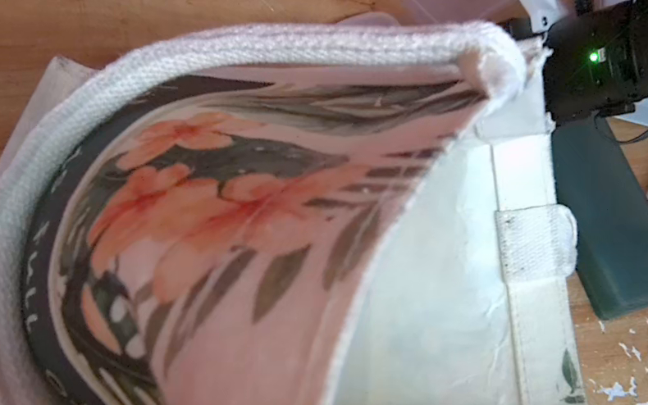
**What's the camera's distance to the point at (x=632, y=15)?
a: 12.3 in b: 25.2 in c: 51.3 in**
a

**How far is the point at (x=6, y=115) from me, looking through this camera?
a: 16.9 in b: 8.7 in**
a

**What is the distance between the camera and the point at (x=25, y=2)?
a: 18.8 in b: 30.9 in**
a

**How far is the point at (x=632, y=10) from me, looking through this camera?
a: 12.4 in b: 6.5 in**
a

**Judge whether the point at (x=642, y=204) lies more than 34 in away from the camera.
a: Yes b: No**
b

**distance from camera to the point at (x=10, y=97)?
a: 5.0 in b: 17.2 in c: 2.7 in d: 9.3 in**
b

